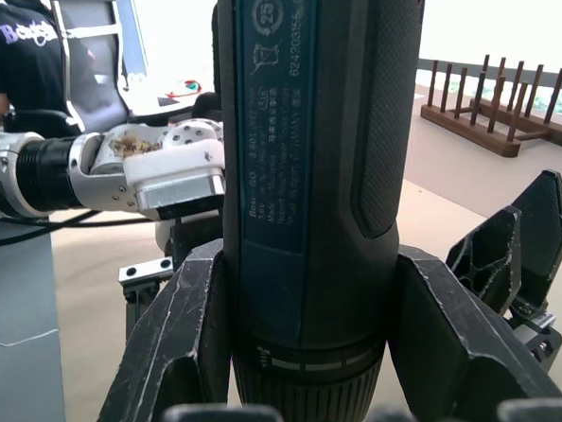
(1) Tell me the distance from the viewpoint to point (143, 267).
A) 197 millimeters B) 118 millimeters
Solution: A)
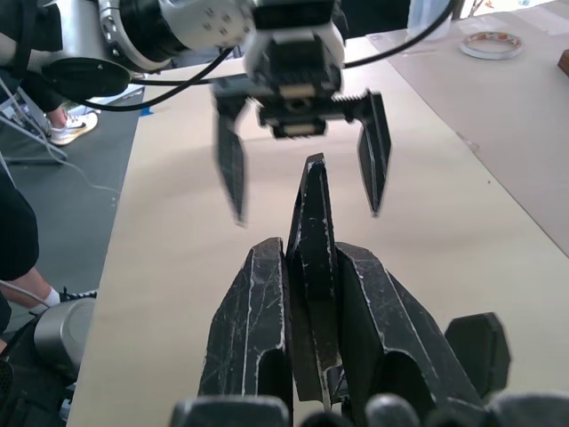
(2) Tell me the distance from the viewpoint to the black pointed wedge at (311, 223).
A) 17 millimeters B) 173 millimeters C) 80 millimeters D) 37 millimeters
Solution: C)
